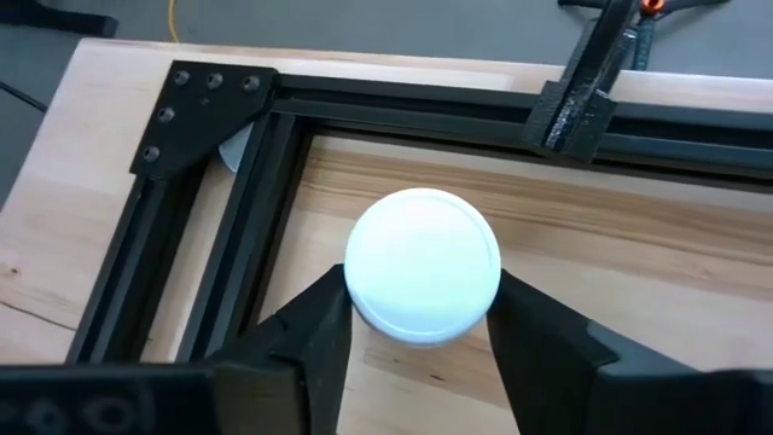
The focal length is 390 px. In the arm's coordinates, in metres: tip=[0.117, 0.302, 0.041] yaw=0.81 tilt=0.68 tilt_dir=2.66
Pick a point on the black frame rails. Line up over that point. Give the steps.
Black frame rails: at (242, 230)
Where the gripper would land: (425, 288)
Offset right in the image ~ -0.083 m
Offset up in the image ~ 0.032 m
Image right, in the arm's axes = (cos(yaw), sin(yaw)) = (cos(0.81), sin(0.81)) = (0.689, 0.724)
Image up, in the arm's axes = (-sin(yaw), cos(yaw)) = (-0.724, 0.689)
Move = offset right * image right + offset up * image up = -0.083 * (0.689, 0.724) + 0.032 * (-0.724, 0.689) = (-0.080, -0.038) m
New position = tip + move = (0.117, 0.302) + (-0.080, -0.038) = (0.037, 0.264) m
Length of the move = sqrt((-0.080)**2 + (-0.038)**2) = 0.089 m
Lined up already (within 0.02 m)? 0.089 >= 0.02, so no
